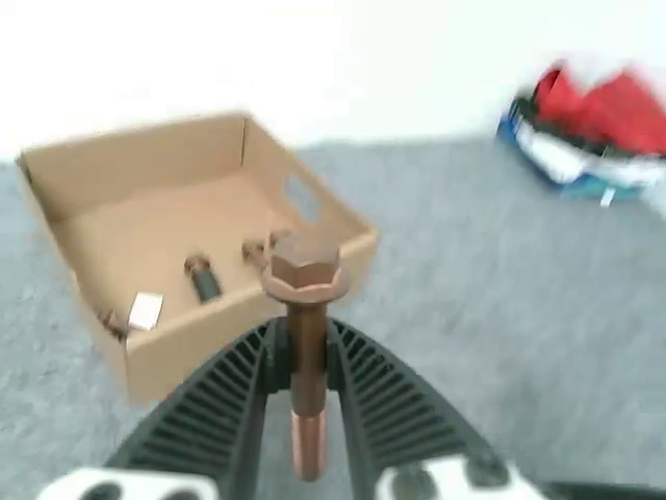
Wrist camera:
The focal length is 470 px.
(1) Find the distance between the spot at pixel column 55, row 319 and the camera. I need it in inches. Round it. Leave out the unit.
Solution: 12
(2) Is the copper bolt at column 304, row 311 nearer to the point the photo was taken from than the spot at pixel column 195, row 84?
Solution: Yes.
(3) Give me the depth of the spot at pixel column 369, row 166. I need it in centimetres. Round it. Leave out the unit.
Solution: 54
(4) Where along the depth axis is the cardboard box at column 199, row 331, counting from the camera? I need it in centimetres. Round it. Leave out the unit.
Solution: 28
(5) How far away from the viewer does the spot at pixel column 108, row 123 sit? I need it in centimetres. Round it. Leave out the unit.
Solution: 43
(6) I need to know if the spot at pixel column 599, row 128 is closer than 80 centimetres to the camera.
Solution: Yes.
